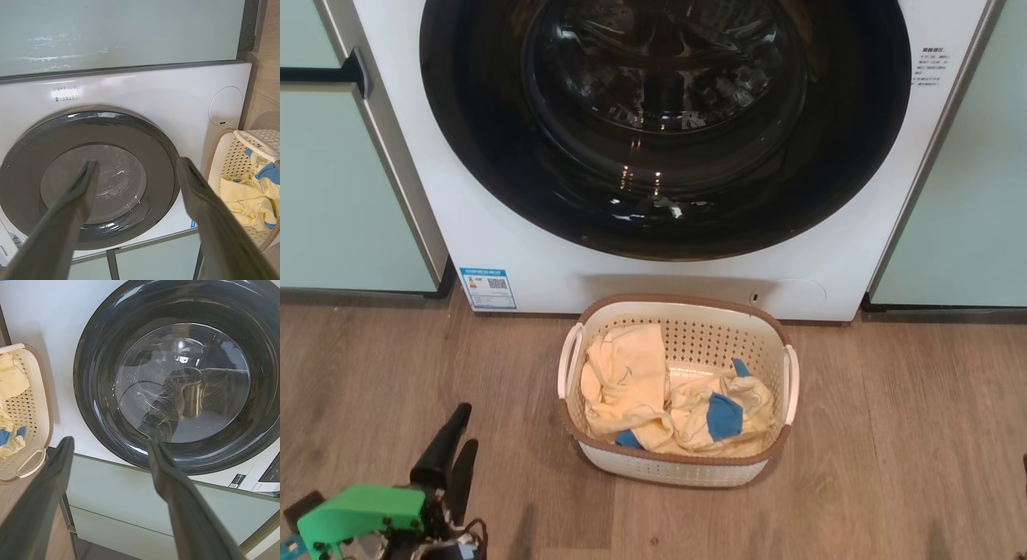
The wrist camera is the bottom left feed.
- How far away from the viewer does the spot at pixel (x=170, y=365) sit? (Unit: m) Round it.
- Approximately 0.46 metres
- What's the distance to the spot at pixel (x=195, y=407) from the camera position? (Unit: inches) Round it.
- Approximately 20 inches
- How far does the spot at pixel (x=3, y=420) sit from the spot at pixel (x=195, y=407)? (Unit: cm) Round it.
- Approximately 47 centimetres
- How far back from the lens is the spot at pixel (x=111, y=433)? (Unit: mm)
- Approximately 535 millimetres
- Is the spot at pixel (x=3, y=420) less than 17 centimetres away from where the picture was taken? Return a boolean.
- False
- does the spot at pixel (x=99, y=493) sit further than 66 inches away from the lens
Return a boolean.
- False
